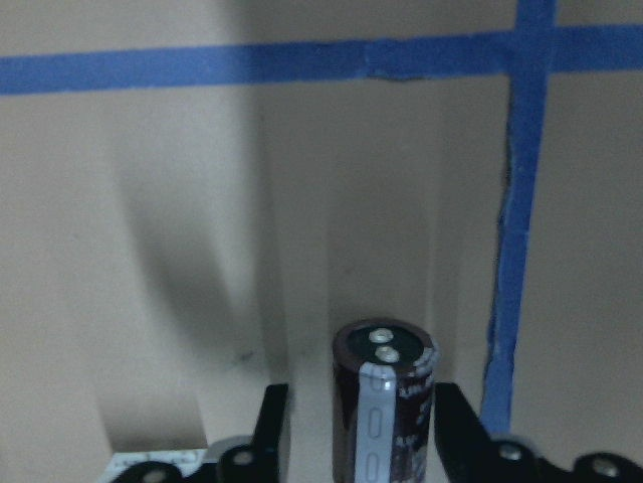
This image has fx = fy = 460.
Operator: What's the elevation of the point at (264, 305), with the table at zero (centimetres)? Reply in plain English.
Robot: Its height is 0.0 centimetres.
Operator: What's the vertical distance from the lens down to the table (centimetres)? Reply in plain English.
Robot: The camera is at 13.2 centimetres.
